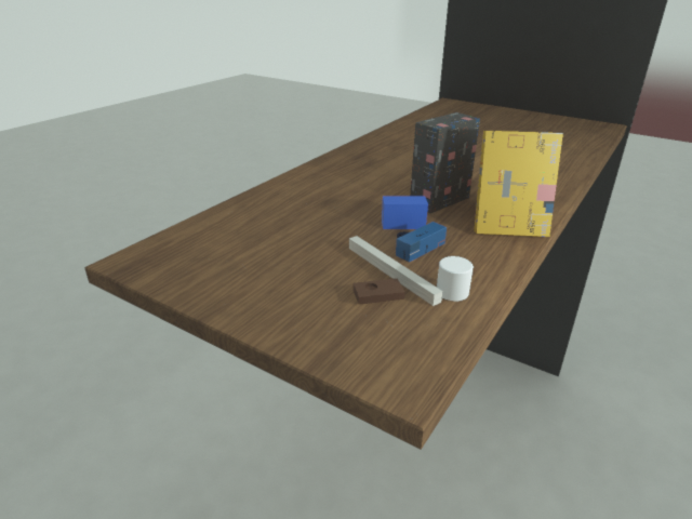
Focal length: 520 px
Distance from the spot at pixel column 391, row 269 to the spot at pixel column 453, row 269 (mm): 96
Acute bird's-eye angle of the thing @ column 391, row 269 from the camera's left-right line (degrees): 54
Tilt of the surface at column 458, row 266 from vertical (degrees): 89
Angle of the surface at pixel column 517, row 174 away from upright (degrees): 16
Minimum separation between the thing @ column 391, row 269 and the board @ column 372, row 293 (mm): 7
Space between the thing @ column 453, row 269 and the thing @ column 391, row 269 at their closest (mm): 7
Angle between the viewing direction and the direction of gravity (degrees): 60
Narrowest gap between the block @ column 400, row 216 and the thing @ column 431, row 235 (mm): 31
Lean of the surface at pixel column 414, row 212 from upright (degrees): 0
